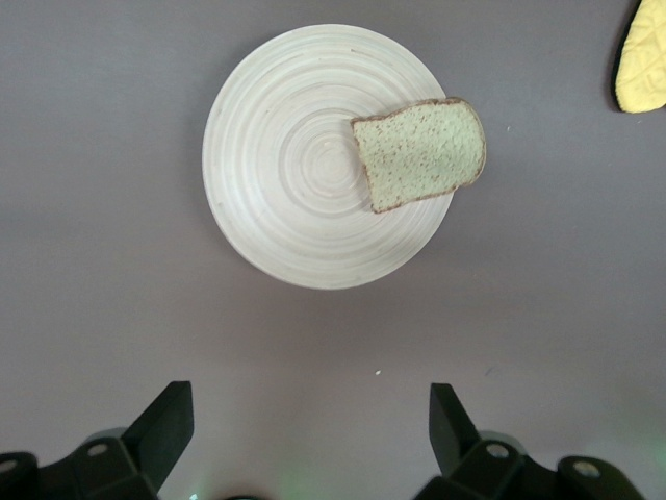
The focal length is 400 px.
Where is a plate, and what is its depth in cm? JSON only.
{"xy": [282, 177], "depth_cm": 49.4}
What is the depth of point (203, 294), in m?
0.54
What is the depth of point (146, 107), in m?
0.46
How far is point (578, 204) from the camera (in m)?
0.58
